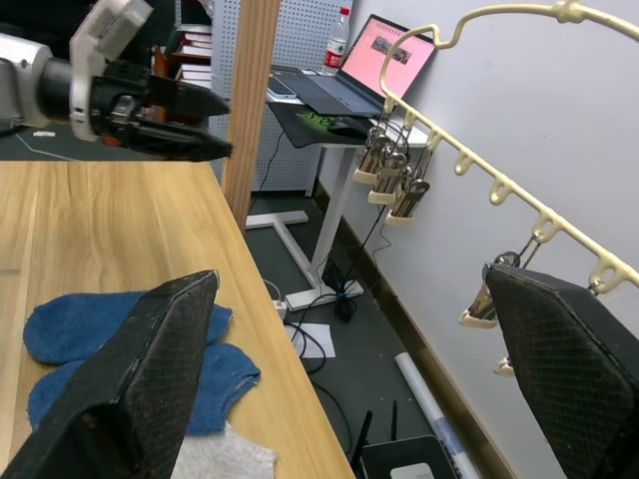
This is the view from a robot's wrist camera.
Which of the two, pixel x=62, y=377 or pixel x=243, y=277, is further from the camera? Answer: pixel x=243, y=277
Pick the farther one: pixel x=73, y=45 or pixel x=633, y=245. Answer: pixel x=633, y=245
Give me the range from the camera to pixel x=583, y=378. Roughly is fine. Answer: 7cm
between pixel x=179, y=131 and pixel x=210, y=239 which is further from camera Answer: pixel x=210, y=239
